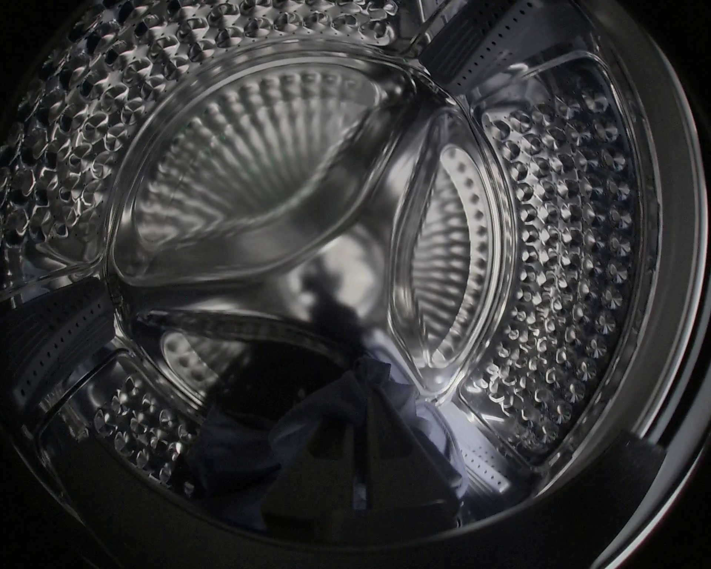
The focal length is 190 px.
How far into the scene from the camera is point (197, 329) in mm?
156

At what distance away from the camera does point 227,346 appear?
0.550ft

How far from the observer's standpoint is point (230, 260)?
149mm

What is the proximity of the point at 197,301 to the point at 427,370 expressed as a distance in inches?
11.24

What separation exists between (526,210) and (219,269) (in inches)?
13.69

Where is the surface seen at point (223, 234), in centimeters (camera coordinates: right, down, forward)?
(-11.3, -4.2, 14.3)

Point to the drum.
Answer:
[563, 223]

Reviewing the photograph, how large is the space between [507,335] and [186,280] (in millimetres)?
388

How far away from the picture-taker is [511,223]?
20.6 cm

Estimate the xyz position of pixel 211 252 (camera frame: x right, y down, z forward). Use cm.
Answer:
(-12.6, -2.7, 14.4)

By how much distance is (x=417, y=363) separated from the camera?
0.757 feet

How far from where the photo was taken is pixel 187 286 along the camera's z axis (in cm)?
14.5

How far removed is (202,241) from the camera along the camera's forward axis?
0.140m

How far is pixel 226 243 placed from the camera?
146mm
